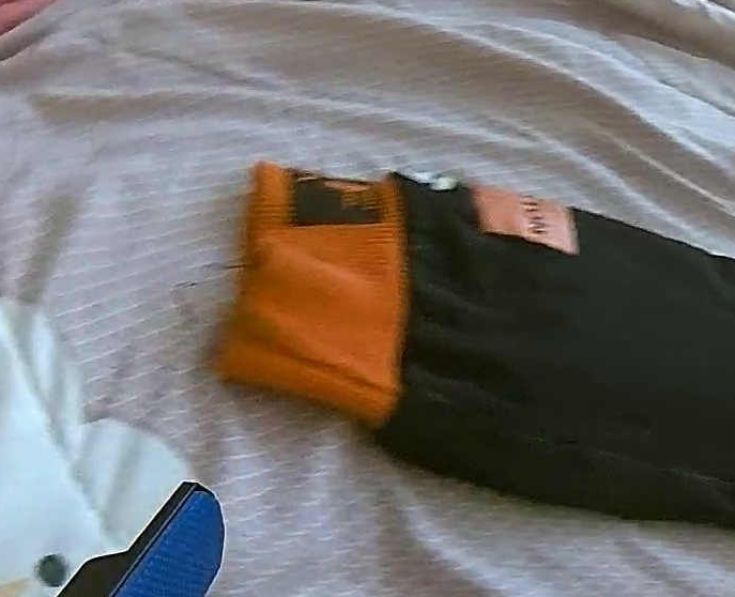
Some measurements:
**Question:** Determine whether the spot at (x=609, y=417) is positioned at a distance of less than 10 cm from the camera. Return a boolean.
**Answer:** False

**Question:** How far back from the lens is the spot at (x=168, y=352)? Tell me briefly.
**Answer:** Roughly 17.7 cm from the viewpoint.

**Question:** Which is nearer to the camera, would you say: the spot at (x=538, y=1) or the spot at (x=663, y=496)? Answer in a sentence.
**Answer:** Pretty sure it's the spot at (x=663, y=496).

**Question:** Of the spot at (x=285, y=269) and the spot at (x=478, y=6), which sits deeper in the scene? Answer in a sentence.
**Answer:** The spot at (x=478, y=6), it's more distant.

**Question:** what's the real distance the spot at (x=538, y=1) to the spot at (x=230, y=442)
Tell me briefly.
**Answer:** Approximately 29.7 cm.

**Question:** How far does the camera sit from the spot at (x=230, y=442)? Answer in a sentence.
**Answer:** That's 16.9 cm.

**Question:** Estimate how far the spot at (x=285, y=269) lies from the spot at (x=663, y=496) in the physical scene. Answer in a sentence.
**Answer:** It's about 13.5 cm.

